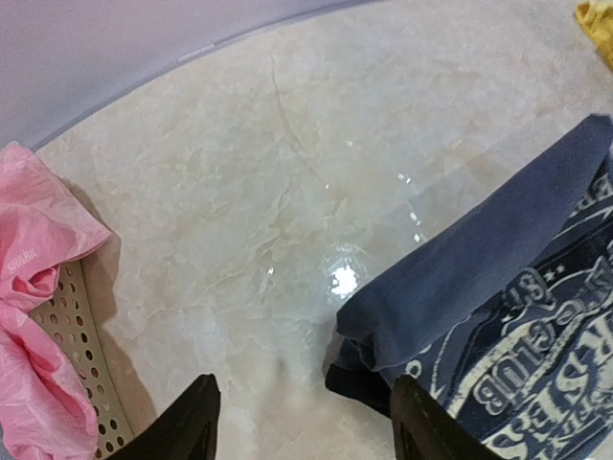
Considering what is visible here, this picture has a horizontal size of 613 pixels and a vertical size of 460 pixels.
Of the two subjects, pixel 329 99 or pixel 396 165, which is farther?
pixel 329 99

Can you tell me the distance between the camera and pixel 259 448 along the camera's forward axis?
202mm

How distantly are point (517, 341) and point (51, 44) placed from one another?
18.31 inches

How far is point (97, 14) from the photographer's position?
0.727 ft

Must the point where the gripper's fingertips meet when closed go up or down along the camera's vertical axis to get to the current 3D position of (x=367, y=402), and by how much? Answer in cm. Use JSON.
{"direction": "down", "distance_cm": 6.0}

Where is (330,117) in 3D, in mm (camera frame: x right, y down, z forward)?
(22, -89, 261)

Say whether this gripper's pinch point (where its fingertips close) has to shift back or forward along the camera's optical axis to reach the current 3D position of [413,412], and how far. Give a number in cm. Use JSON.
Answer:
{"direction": "back", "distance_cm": 1.8}

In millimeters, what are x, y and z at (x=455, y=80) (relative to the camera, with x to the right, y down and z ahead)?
(139, -133, 258)

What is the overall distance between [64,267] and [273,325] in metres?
0.19

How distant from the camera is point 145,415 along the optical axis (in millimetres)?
216

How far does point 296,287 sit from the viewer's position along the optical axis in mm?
230

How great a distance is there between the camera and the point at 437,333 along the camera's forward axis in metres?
0.15

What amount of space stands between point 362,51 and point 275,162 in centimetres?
14.1

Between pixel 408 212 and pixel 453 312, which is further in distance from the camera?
pixel 408 212

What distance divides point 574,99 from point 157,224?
42.4 cm

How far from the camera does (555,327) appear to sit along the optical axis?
16.3cm

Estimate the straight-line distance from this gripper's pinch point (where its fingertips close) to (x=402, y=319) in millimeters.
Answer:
73

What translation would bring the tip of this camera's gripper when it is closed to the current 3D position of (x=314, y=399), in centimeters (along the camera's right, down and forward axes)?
(0.7, 7.0, 11.5)

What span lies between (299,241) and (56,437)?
20.7 cm

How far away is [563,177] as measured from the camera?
0.505 feet

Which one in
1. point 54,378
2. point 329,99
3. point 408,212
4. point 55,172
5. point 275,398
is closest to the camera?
point 54,378

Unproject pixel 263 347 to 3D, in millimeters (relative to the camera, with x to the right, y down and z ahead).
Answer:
(-29, 88, 221)

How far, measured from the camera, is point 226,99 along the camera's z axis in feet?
0.92

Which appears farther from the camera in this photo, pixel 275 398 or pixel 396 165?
pixel 396 165

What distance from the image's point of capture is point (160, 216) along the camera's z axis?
25.8cm

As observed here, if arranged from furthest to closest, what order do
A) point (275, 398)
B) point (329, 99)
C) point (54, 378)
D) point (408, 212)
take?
point (329, 99) → point (408, 212) → point (275, 398) → point (54, 378)

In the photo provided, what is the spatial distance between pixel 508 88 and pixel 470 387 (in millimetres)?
262
